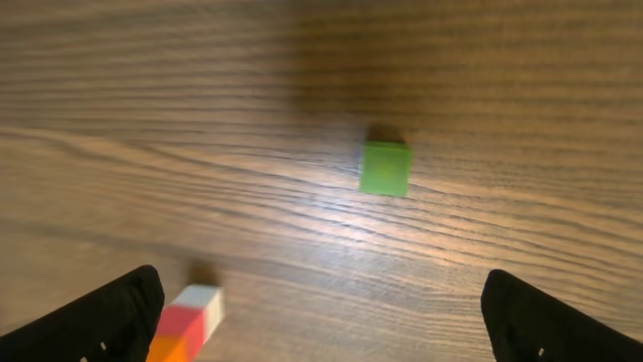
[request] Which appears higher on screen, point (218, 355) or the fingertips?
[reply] The fingertips
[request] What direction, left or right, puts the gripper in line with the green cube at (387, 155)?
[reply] Right
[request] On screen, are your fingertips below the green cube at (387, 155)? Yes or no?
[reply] Yes
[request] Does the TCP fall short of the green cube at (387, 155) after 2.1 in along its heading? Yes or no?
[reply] Yes
